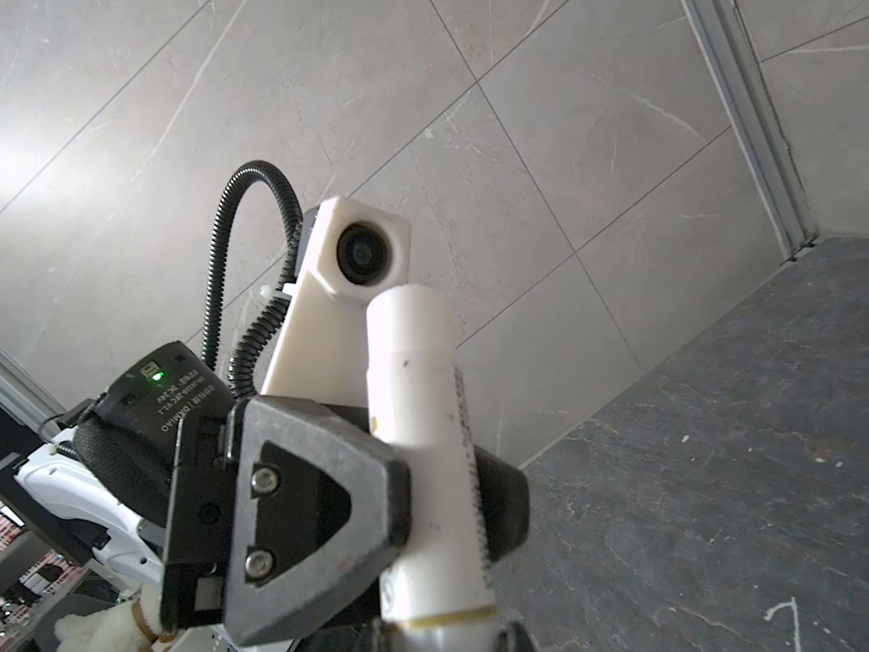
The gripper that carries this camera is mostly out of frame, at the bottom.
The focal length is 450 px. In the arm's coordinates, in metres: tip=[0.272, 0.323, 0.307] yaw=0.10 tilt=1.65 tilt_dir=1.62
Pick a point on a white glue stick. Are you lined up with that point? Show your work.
White glue stick: at (425, 427)
Spot straight below the gripper: (443, 643)
Gap right in the image ≈ 0.016 m (as if seen from straight overhead; perspective puts the point's pixel left of the landing spot)
Gap up in the image ≈ 0.022 m
Image right, in the arm's axes = (cos(yaw), sin(yaw)) = (cos(0.10), sin(0.10)) = (0.995, 0.100)
Image up, in the arm's axes = (-sin(yaw), cos(yaw)) = (-0.100, 0.995)
Move = gap right · image right + gap up · image up = 0.016 · (0.995, 0.100) + 0.022 · (-0.100, 0.995) = (0.014, 0.023) m
New position = tip + move = (0.272, 0.323) + (0.014, 0.023) = (0.286, 0.346) m
Distance to move = √(0.014² + 0.023²) = 0.027 m
Lined up (within 0.02 m)? 0.027 ≥ 0.02, so no
